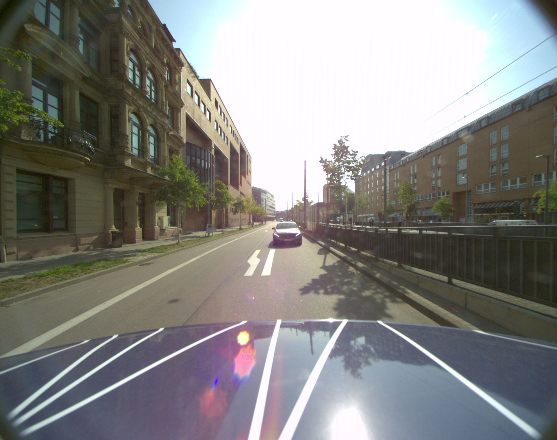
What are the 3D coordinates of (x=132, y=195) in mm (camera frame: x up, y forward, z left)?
(1737, 12714, 9537)

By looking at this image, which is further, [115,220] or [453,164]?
[453,164]

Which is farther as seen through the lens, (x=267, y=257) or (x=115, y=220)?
(x=115, y=220)

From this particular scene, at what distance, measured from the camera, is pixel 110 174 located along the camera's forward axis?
35.6ft

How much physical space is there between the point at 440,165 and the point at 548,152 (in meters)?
17.9

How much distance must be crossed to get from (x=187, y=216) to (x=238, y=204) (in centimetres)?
1053

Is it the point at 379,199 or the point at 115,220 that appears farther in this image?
the point at 379,199

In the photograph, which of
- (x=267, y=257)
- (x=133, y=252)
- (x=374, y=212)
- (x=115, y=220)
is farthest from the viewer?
(x=374, y=212)

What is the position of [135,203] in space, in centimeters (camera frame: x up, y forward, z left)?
(124, 1284, 948)

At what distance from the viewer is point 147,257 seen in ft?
30.1

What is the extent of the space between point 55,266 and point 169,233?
9.88m

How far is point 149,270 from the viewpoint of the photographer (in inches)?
288

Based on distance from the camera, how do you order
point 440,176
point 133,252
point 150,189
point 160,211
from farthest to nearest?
point 440,176 → point 160,211 → point 150,189 → point 133,252

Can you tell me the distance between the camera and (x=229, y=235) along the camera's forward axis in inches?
861

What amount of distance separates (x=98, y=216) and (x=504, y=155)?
173 ft

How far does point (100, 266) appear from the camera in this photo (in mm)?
7390

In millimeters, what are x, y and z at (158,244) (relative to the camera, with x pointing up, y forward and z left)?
(-1512, 13497, 8390)

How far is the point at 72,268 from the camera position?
275 inches

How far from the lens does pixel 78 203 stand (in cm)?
948

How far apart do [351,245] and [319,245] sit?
357 centimetres

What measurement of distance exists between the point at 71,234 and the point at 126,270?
483cm

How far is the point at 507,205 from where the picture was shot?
30.6 m

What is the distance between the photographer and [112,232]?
36.3 feet
